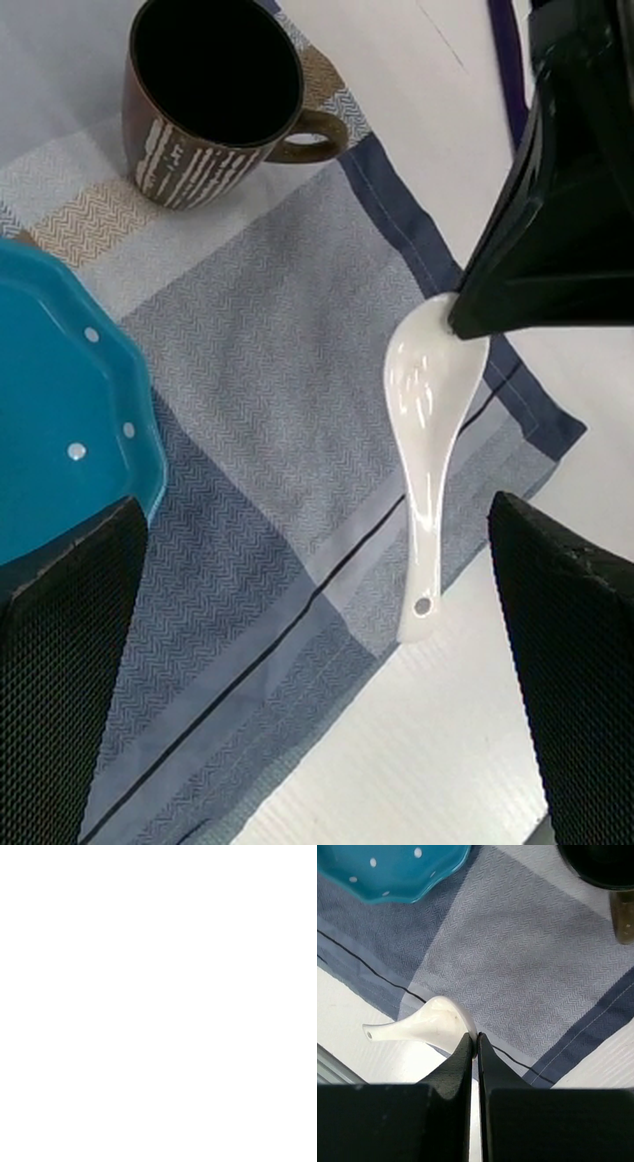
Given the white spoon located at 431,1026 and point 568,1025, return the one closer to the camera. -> The white spoon located at 431,1026
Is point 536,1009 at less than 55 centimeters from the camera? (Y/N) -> Y
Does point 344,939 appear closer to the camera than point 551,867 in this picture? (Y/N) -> N
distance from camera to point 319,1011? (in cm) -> 35.0 centimeters
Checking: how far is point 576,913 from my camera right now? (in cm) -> 19.5 centimeters
